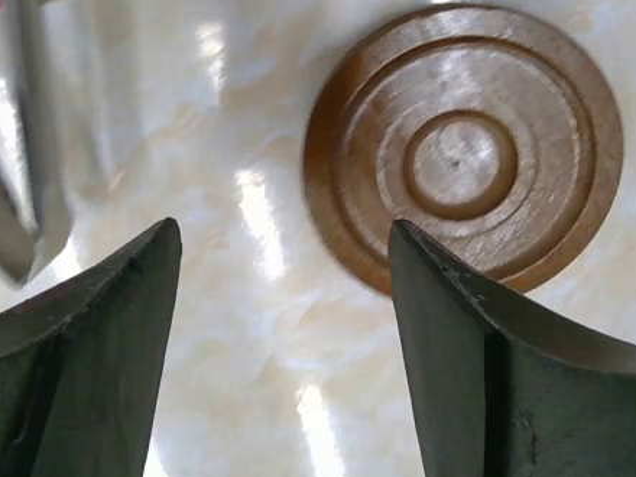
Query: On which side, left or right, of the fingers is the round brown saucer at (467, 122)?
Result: Going by the photo, right.
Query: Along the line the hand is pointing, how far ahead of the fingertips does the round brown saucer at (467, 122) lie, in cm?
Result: About 5.7 centimetres along the axis.
